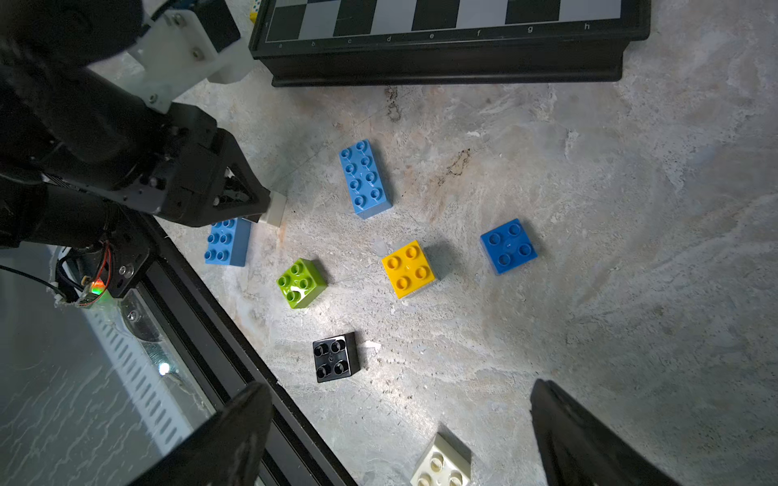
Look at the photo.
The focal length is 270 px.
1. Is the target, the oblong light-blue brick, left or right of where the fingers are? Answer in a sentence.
To reach the oblong light-blue brick, the hand has to go left.
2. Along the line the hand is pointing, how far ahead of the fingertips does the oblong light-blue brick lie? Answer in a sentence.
For the fingertips to be even with the oblong light-blue brick, the arm must advance 17.7 centimeters.
